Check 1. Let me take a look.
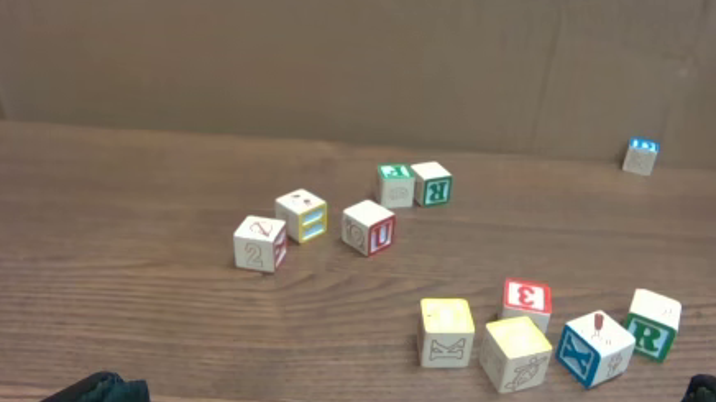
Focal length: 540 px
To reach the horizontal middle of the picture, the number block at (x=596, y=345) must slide left.
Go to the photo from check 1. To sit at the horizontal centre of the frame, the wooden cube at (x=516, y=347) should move left.
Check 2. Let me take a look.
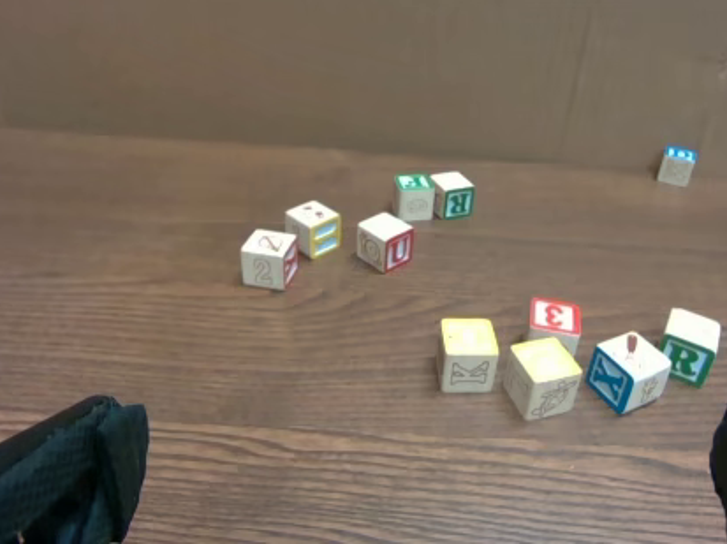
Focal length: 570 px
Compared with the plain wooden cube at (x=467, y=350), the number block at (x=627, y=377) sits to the right in the photo.
